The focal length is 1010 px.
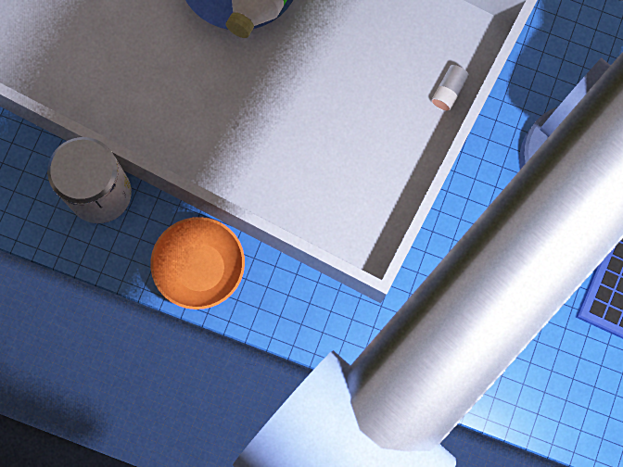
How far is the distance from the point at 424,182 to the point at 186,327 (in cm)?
95.3

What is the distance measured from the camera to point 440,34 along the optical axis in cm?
125.0

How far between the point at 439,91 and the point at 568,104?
207mm

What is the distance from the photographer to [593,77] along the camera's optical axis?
1.04m

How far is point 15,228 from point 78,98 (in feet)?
0.56

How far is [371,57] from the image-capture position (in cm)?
124.2

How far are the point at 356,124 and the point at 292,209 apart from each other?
0.13 metres

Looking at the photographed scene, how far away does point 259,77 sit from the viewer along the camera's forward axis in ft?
4.05

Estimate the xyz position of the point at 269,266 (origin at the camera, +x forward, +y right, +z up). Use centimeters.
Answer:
(119.0, -4.9, -3.9)

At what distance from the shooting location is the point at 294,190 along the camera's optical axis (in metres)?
1.21

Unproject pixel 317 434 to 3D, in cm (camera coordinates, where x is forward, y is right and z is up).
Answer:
(61.7, 0.4, -12.2)

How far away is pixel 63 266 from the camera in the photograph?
1.19 meters

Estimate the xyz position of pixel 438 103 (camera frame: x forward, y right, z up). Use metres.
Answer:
(1.216, 0.153, 0.157)

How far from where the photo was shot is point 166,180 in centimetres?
113.1

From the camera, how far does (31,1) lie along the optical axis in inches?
49.10

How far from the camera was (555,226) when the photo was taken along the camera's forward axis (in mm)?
601
